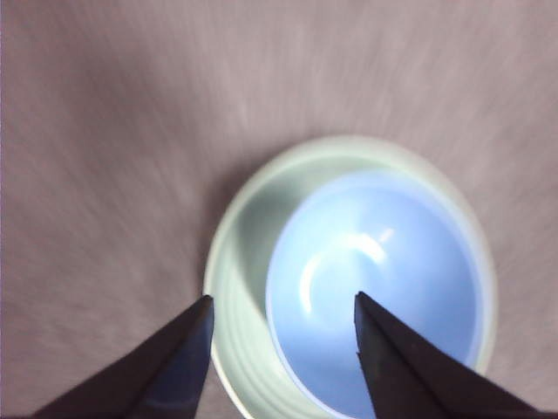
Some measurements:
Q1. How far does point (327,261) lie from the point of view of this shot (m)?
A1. It's about 0.280 meters away.

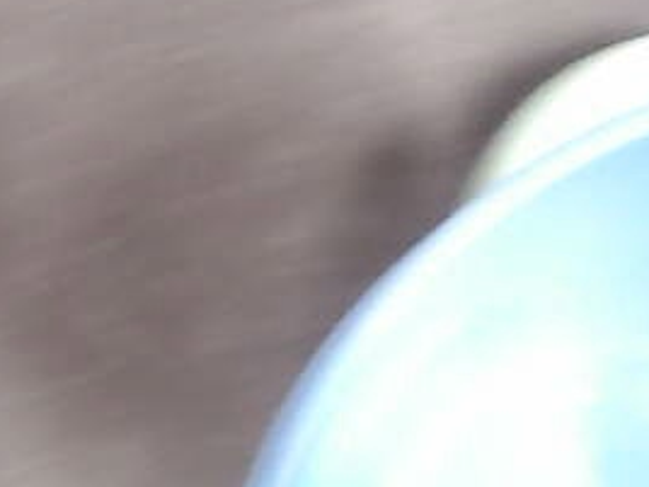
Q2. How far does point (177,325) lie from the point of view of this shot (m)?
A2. It's about 0.289 meters away.

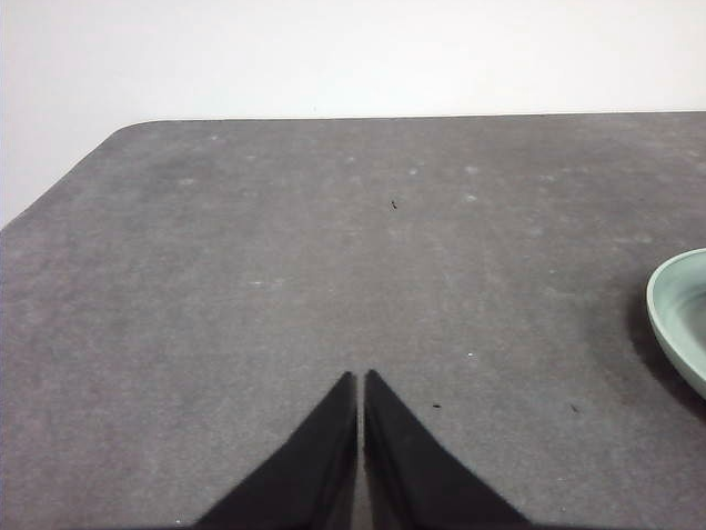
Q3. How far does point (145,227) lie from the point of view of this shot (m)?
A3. It's about 0.437 meters away.

